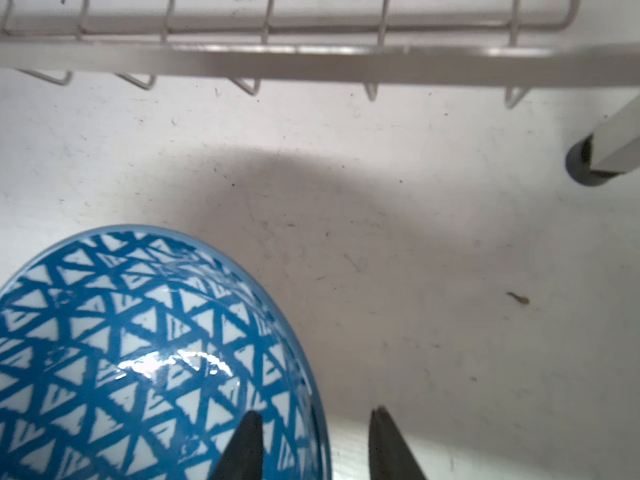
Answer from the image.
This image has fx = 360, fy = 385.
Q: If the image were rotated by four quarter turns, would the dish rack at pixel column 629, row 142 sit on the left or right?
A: right
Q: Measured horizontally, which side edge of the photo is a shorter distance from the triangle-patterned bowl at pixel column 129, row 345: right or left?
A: left
